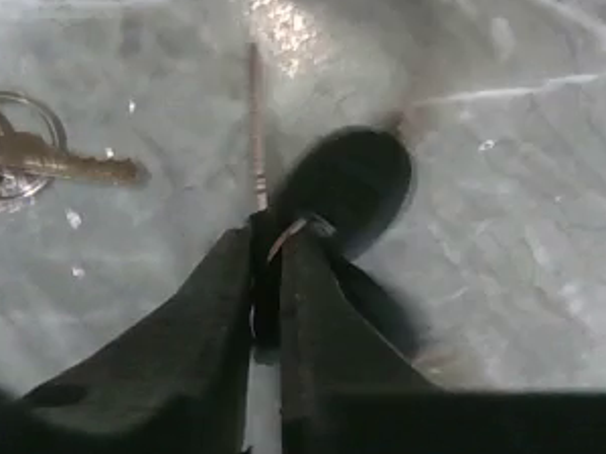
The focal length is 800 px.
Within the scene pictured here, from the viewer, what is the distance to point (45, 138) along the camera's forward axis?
16.3 centimetres

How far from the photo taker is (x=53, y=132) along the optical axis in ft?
0.533

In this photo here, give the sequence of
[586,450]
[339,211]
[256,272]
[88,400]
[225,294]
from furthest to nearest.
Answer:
[339,211] → [256,272] → [225,294] → [88,400] → [586,450]

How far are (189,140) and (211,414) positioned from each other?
9.7cm

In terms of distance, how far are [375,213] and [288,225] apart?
20 mm

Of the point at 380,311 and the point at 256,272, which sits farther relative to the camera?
the point at 380,311

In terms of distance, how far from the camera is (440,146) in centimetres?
17.3

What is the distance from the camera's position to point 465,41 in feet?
0.560

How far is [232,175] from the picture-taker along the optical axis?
0.169 m

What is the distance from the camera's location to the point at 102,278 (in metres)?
0.168

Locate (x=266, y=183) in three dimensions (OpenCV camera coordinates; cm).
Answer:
(-0.8, -0.9, 16.9)

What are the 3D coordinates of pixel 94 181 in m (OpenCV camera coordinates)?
(-0.043, -0.010, 0.165)

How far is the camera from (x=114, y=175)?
0.165 meters

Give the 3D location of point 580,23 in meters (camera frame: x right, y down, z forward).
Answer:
(0.061, -0.045, 0.173)

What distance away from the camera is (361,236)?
167 millimetres

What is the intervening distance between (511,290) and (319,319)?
0.090 m

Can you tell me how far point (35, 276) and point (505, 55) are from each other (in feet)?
0.364

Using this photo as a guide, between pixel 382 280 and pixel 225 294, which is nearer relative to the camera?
pixel 225 294

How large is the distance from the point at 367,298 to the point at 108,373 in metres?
0.093

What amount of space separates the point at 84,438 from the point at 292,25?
0.134 metres

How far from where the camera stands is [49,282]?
0.548 ft

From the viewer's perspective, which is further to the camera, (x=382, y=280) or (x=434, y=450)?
(x=382, y=280)

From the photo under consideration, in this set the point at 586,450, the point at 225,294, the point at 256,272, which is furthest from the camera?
the point at 256,272
